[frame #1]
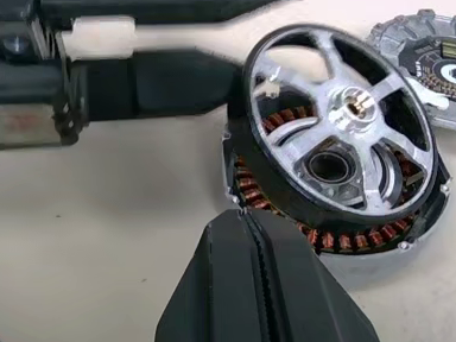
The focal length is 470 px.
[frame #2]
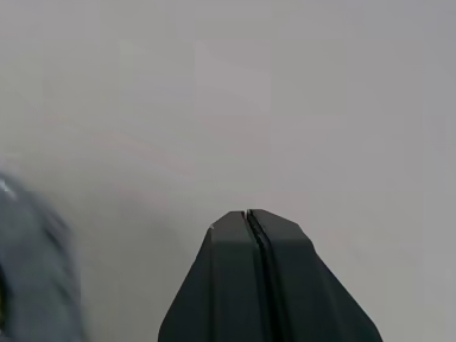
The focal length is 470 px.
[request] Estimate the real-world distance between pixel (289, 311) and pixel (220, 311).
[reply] 0.009 m
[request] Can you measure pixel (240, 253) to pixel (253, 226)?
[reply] 0.012 m
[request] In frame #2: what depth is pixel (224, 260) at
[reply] 0.072 m
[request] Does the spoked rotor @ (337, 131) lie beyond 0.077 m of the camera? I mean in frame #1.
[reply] yes
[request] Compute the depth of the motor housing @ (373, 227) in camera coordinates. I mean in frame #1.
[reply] 0.166 m
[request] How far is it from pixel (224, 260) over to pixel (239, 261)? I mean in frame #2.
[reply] 0.002 m
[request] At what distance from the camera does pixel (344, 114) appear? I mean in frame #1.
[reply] 0.170 m
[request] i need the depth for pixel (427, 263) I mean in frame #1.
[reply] 0.188 m
